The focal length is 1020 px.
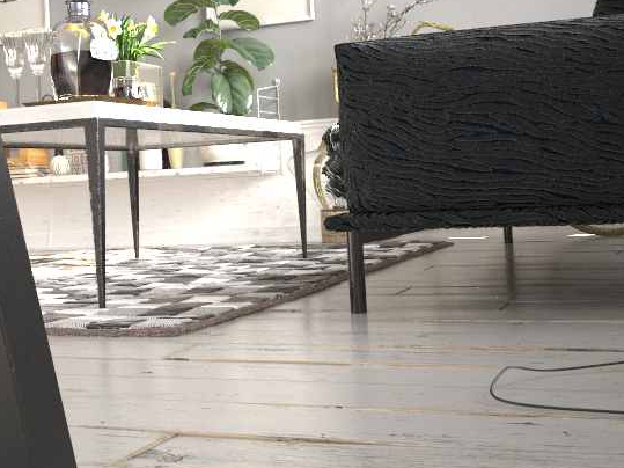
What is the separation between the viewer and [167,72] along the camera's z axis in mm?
5313

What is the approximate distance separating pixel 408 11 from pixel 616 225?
4.44 ft

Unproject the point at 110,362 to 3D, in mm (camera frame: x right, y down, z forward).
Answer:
(-346, 219, 1768)

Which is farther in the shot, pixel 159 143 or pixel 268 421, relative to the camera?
pixel 159 143

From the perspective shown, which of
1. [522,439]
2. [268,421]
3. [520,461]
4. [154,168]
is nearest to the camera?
[520,461]

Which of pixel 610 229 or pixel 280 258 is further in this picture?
pixel 610 229

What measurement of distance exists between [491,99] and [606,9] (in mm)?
492

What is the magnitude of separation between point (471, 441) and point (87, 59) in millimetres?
1685

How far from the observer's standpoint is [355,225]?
2193 mm

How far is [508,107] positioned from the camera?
2.03 metres

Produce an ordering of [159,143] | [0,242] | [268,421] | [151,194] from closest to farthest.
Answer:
[0,242], [268,421], [159,143], [151,194]

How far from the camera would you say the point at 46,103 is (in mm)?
2520

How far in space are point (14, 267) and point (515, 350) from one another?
1.28 metres

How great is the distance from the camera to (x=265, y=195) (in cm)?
517

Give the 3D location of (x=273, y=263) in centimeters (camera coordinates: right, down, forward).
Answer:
(-13, 10, 348)

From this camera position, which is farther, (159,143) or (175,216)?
(175,216)

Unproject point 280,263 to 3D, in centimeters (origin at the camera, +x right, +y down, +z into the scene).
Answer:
(-11, 10, 347)

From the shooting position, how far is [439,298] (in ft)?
8.15

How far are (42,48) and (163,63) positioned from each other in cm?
269

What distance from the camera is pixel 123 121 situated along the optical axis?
2495 mm

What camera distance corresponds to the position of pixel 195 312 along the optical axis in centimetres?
227

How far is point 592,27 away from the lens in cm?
203

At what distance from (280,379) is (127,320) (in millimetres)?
690
